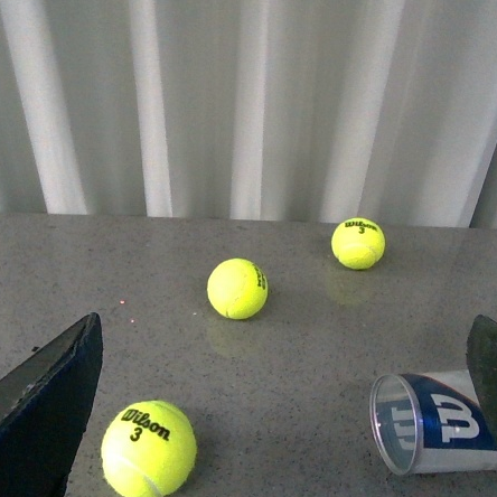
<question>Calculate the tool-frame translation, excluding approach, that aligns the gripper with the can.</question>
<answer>To point right at the can, I need to shift 117 mm to the right and 184 mm down.</answer>
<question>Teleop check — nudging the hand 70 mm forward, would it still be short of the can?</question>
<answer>Yes</answer>
